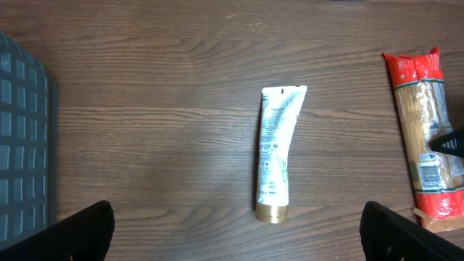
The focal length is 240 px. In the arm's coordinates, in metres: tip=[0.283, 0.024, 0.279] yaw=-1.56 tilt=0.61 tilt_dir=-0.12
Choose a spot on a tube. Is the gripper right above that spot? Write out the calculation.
Tube: pixel (283, 98)
Spot straight below the gripper: (215, 179)
Error right in the picture: about 0.103 m
Error up in the picture: about 0.128 m
Picture right, in the arm's axes = (cos(yaw), sin(yaw)) = (cos(-1.56), sin(-1.56)) = (0.011, -1.000)
Picture up, in the arm's axes = (-sin(yaw), cos(yaw)) = (1.000, 0.011)
Move = error right * picture right + error up * picture up = 0.103 * (0.011, -1.000) + 0.128 * (1.000, 0.011) = (0.129, -0.102) m
New position = tip + move = (0.283, 0.024) + (0.129, -0.102) = (0.412, -0.078) m
Length of the move = sqrt(0.129^2 + (-0.102)^2) = 0.164 m
Lined up (within 0.02 m)? 0.164 >= 0.02, so no
